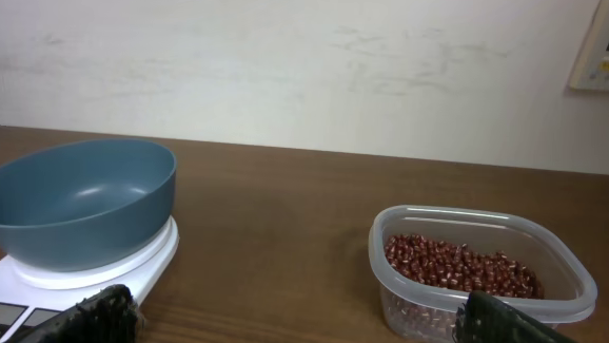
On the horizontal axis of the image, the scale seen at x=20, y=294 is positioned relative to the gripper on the left.
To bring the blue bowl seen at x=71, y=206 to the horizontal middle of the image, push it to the right.
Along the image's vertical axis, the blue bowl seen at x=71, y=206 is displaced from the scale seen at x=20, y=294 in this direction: up.
